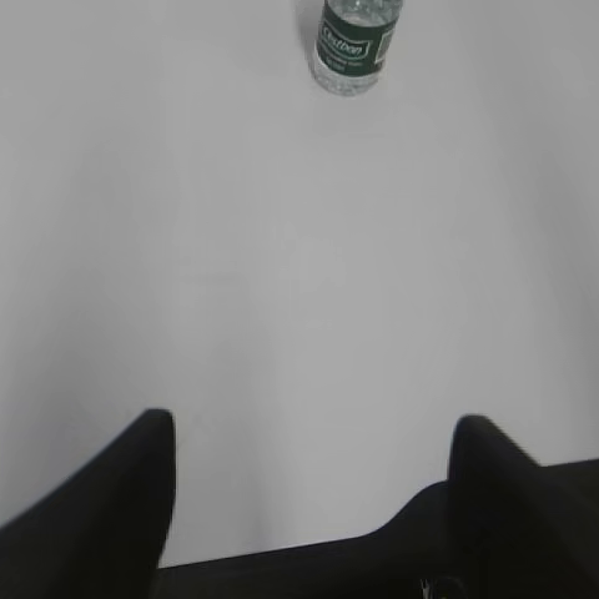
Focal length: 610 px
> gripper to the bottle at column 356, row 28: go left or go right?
Right.
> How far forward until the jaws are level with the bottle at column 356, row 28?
Around 14.9in.
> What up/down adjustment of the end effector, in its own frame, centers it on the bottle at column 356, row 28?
3.2in up.
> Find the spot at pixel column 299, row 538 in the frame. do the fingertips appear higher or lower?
Higher.
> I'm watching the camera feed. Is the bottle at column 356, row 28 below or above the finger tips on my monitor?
Above.
